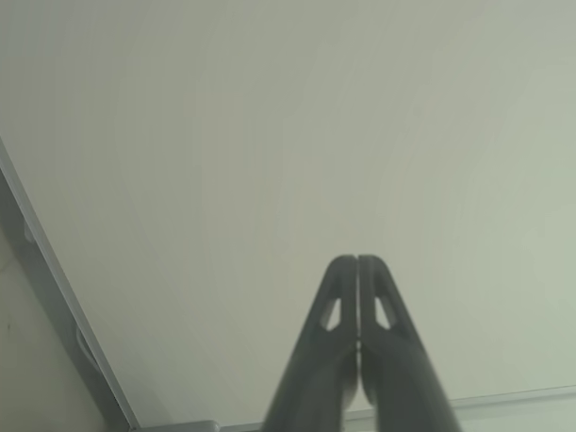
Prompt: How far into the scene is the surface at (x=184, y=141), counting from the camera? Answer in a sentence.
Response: The surface at (x=184, y=141) sits about 703 mm away.

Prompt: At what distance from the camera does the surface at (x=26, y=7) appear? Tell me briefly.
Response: Maybe 634 mm.

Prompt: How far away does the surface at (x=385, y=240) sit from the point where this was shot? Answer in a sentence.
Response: It's roughly 761 mm from the lens.

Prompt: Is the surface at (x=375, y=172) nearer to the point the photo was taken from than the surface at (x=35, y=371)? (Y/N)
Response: Y

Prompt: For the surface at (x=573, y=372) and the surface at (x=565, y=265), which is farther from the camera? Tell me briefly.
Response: the surface at (x=573, y=372)

